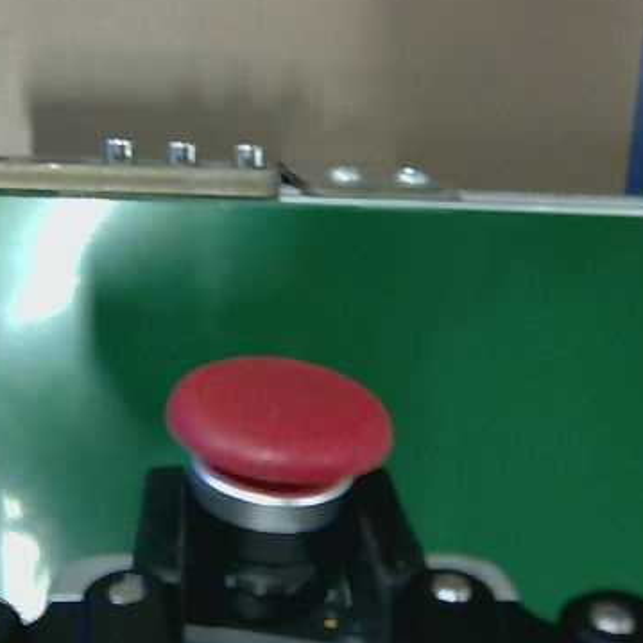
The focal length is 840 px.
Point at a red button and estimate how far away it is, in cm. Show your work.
Location: (278, 423)
Opposite edges: (171, 398), (387, 451)
Span in the image = √((387 − 171)² + (451 − 398)²) = 222 px
Actual span ≈ 3.9 cm
Depth = focal length × actual span / span in the image = 840 × 3.9 / 222 = 14.8 cm
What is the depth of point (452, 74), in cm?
25.0
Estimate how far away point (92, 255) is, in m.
0.20
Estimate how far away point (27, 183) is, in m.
0.20
